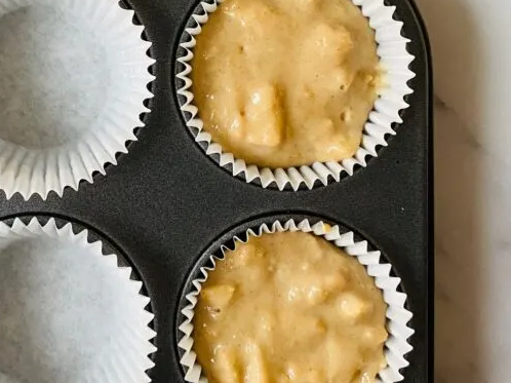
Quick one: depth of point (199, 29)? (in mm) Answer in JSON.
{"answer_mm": 421}
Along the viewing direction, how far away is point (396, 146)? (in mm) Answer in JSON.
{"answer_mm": 423}
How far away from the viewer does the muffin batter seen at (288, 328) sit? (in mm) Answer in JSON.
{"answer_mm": 418}
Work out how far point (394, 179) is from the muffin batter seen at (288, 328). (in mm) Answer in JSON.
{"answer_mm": 54}
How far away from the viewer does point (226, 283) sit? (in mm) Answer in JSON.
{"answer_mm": 420}
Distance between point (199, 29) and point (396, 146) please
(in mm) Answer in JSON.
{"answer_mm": 68}
